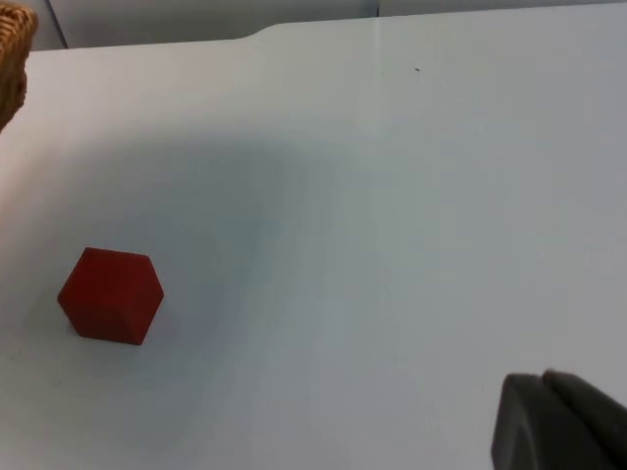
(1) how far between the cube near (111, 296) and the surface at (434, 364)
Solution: Just about 0.232 m.
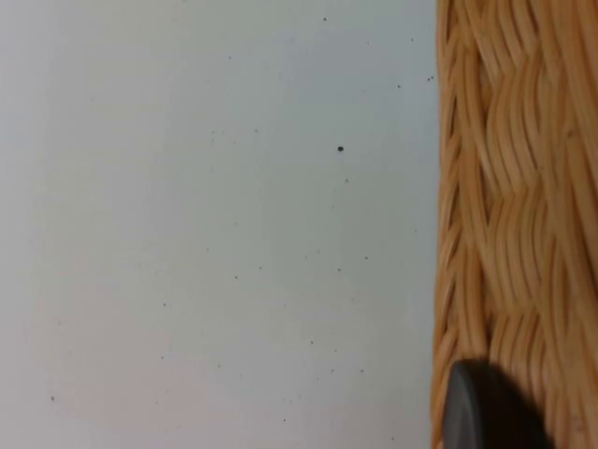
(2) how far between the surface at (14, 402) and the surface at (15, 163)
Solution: Just about 0.078 m.
